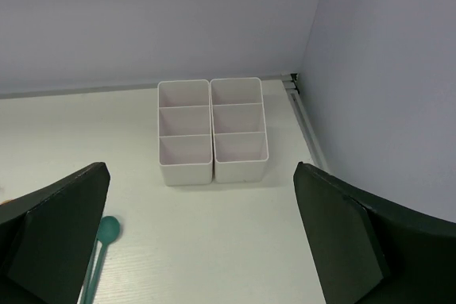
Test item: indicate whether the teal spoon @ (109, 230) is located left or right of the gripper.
Left

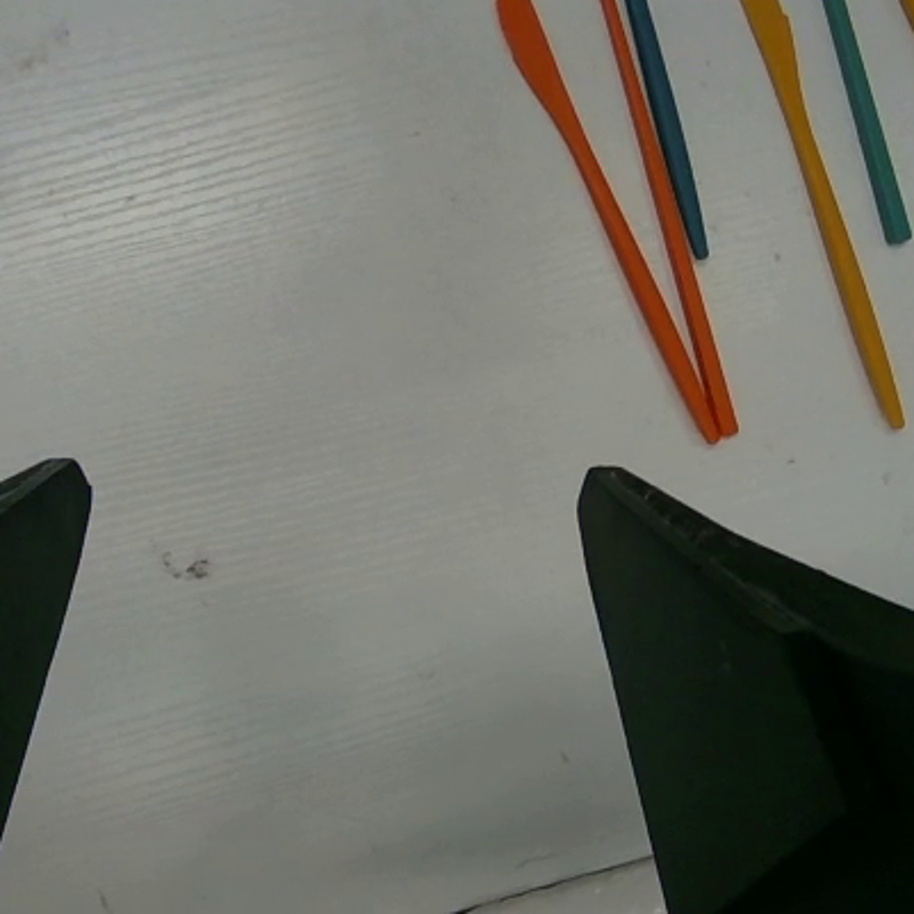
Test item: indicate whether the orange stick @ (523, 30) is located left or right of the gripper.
Right

